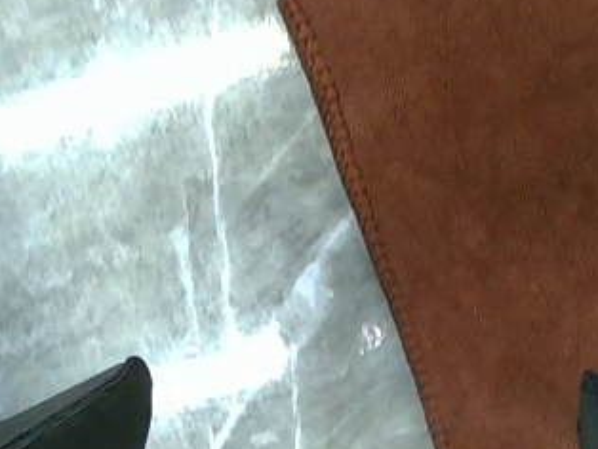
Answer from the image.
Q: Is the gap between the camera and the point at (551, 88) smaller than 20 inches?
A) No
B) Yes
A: B
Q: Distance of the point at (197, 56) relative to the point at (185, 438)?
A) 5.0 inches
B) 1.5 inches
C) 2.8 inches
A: A
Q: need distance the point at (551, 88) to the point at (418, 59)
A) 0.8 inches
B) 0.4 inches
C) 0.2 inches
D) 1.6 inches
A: D
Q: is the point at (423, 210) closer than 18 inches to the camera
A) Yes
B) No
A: A
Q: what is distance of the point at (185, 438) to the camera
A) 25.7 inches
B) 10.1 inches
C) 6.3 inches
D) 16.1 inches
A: B
